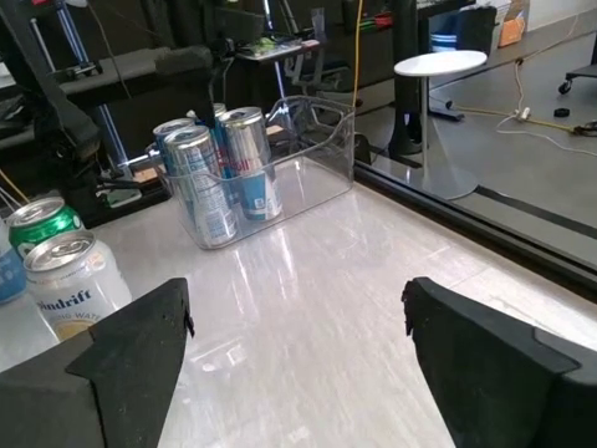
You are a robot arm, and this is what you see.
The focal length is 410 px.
The gripper needs to line up with the silver can seen at (243, 120); what side-to-side move does that take?
[A] 4 cm right
[B] 4 cm left

[B] 4 cm left

The gripper needs to line up with the green can seen at (44, 218); what side-to-side move does that take?
[A] 21 cm right
[B] 21 cm left

[B] 21 cm left

Would the green can seen at (44, 218) remain out ahead of the end effector after it moves 60 cm forward?
[A] Yes
[B] No

[B] No

Camera-to-silver can seen at (243, 120) range?
[A] 94 cm
[B] 23 cm
[C] 47 cm

[C] 47 cm

